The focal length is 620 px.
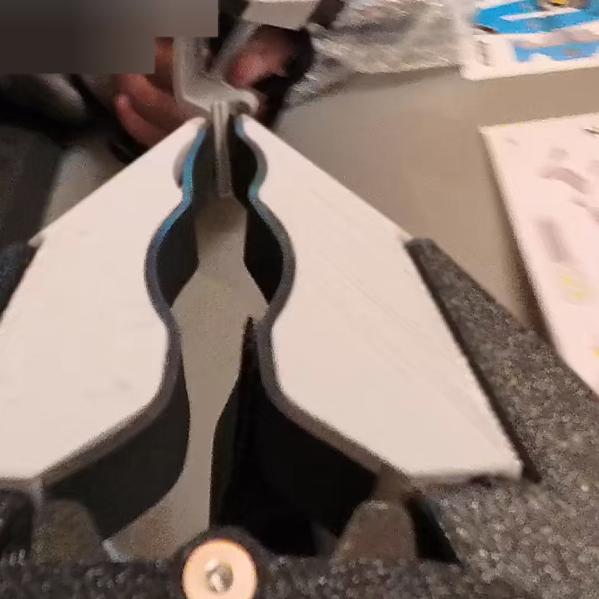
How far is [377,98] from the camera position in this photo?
33.5 centimetres

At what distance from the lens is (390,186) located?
0.995 ft

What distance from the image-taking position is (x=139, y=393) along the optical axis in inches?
2.88

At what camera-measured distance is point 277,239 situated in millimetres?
96

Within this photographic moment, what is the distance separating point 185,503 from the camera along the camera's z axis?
24.4 cm

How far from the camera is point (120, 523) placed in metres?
0.079

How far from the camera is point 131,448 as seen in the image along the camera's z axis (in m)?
0.070

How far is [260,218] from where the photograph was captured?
100mm

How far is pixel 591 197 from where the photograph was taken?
27.3cm
